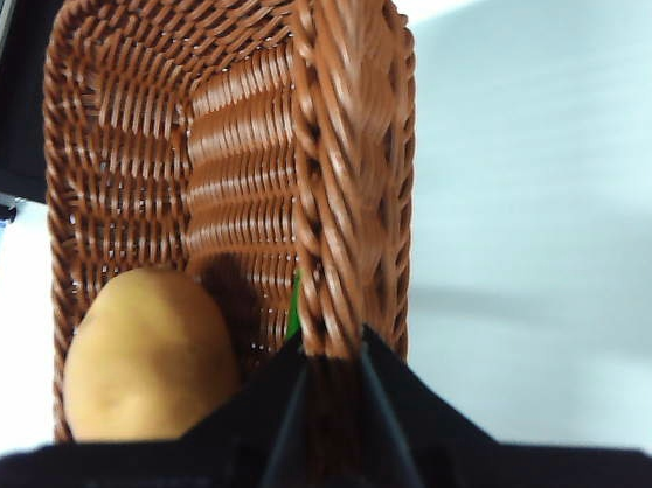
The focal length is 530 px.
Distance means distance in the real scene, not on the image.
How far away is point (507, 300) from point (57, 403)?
0.23 meters

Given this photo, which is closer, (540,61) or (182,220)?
(182,220)

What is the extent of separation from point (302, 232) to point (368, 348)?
2.9 cm

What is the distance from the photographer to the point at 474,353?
0.989 feet

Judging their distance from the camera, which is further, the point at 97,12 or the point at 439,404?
the point at 97,12

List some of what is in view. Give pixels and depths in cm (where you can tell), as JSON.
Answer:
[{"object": "cucumber", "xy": [295, 309]}, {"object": "tan potato", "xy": [153, 351], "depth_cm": 19.2}]

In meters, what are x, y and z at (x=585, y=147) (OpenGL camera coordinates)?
(0.141, 0.052, -0.284)

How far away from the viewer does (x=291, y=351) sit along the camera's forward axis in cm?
11.3

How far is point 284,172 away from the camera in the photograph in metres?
0.21

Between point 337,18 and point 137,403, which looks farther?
point 137,403

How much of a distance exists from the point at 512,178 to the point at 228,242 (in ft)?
0.58

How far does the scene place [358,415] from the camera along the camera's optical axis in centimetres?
11.2

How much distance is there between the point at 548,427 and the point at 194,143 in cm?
22.6

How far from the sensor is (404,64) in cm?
15.3

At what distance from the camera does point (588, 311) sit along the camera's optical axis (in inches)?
10.42

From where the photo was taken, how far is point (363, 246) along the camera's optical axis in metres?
0.12

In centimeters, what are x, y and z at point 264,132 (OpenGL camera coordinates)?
(-2.6, 4.7, -22.4)

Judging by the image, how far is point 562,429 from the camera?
261 millimetres
